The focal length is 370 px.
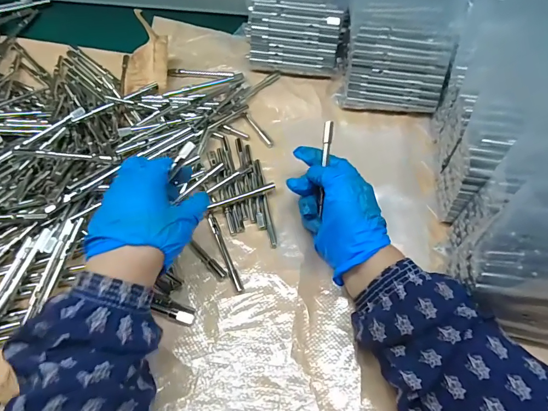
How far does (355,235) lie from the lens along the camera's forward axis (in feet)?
1.050

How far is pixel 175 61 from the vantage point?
20.25 inches

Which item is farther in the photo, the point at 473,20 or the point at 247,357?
the point at 473,20

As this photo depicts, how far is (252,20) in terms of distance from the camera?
47.4 cm

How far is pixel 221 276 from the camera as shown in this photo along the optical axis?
371 millimetres

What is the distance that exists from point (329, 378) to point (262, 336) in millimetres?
70

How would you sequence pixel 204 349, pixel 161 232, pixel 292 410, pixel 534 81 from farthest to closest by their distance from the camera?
pixel 534 81, pixel 204 349, pixel 292 410, pixel 161 232

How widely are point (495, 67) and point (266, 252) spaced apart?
0.320 m

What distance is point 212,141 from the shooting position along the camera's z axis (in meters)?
0.451

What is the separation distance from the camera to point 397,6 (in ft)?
1.364

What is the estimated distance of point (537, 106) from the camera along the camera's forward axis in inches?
15.41

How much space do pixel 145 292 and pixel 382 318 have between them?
185 mm

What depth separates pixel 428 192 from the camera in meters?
0.420

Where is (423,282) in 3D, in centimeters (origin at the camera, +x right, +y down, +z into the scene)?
(12.3, 6.3, 30.4)

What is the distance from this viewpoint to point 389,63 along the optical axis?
43.6 cm

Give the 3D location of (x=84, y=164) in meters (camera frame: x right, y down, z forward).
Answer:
(-0.220, -0.048, 0.420)

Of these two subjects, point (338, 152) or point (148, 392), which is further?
point (338, 152)

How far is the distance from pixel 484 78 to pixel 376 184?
0.167 meters

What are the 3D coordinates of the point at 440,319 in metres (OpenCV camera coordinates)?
(0.129, 0.088, 0.287)

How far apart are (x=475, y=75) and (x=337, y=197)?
0.235 metres

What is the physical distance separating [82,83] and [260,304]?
0.386 m

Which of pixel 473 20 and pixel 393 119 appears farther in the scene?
pixel 393 119

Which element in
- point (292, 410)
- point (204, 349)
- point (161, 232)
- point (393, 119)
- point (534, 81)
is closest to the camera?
point (161, 232)
